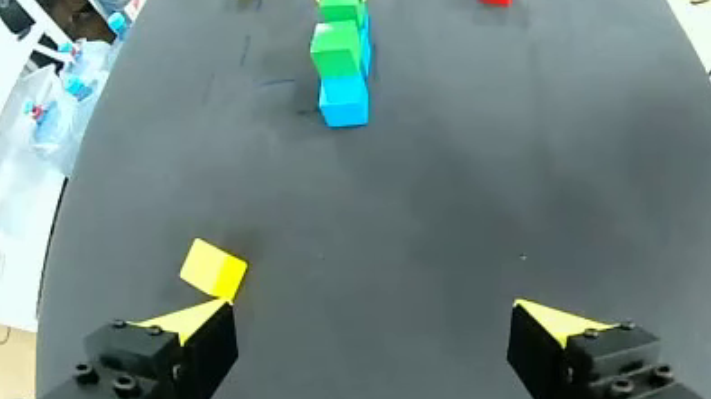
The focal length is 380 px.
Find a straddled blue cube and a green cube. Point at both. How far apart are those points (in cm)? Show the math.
Straddled blue cube: at (343, 96), depth ≈ 26.8 cm
Green cube: at (336, 49), depth ≈ 25.0 cm
Offset across the image ≈ 3.0 cm
Depth offset = 26.8 − 25.0 = 1.8 cm
Straight-line distance = √(offset across the image² + depth offset²) = √(3.0² + 1.8²) = 3.5 cm
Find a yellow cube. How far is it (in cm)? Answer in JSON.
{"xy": [215, 271], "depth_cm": 22.4}
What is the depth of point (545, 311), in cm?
9.2
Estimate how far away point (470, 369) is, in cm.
20.0
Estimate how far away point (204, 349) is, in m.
0.083
